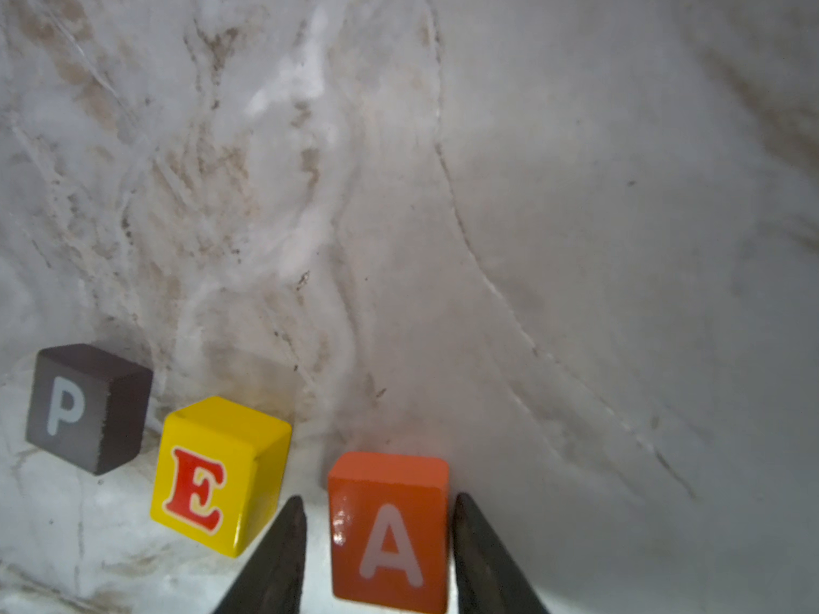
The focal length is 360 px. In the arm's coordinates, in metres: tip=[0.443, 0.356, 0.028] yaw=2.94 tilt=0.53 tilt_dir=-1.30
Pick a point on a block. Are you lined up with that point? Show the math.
Block: pixel (388, 532)
Going straight down, the gripper lands at: (382, 514)
Offset right in the image: about 0.004 m
Offset up in the image: about 0.002 m
Image right, in the arm's axes = (cos(yaw), sin(yaw)) = (cos(2.94), sin(2.94)) = (-0.980, 0.200)
Image up, in the arm's axes = (-sin(yaw), cos(yaw)) = (-0.200, -0.980)
Move = offset right * image right + offset up * image up = 0.004 * (-0.980, 0.200) + 0.002 * (-0.200, -0.980) = (-0.004, -0.001) m
New position = tip + move = (0.443, 0.356) + (-0.004, -0.001) = (0.439, 0.355) m
Distance to move = sqrt((-0.004)^2 + (-0.001)^2) = 0.004 m
Lined up (within 0.02 m)? 0.004 < 0.02, so yes
